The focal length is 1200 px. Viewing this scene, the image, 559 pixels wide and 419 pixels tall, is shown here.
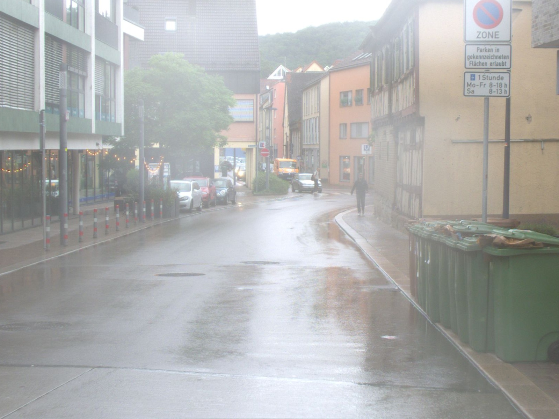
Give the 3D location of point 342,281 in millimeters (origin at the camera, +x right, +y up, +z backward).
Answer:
(807, -917, -15324)

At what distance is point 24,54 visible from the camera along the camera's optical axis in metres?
30.7

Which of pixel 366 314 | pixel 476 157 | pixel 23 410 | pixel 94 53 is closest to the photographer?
pixel 23 410

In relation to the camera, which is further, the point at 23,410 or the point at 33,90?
the point at 33,90

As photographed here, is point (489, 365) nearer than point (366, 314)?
Yes

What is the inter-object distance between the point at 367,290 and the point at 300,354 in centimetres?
416

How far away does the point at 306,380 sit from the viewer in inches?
380

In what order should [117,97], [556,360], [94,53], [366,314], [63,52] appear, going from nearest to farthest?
1. [556,360]
2. [366,314]
3. [63,52]
4. [94,53]
5. [117,97]

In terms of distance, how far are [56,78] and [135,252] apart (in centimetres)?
791

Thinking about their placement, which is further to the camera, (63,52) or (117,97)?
(117,97)

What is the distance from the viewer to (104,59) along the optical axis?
41830mm

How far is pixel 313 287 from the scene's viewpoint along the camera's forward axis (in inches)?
740

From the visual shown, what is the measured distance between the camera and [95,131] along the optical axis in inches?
1577

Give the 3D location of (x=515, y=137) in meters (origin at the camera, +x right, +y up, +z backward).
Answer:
(5.89, 1.80, -30.00)

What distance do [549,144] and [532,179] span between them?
973 mm

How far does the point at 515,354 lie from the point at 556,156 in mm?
20506

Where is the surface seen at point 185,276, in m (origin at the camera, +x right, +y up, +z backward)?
(-1.57, -1.11, -20.00)

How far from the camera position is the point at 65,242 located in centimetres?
3282

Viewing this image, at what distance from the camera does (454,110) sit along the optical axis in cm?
3005

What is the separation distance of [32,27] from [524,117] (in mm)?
13014

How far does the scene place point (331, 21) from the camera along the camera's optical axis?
15211 mm

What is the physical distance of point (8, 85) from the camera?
95.8 ft

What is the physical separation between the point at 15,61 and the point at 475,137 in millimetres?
11699
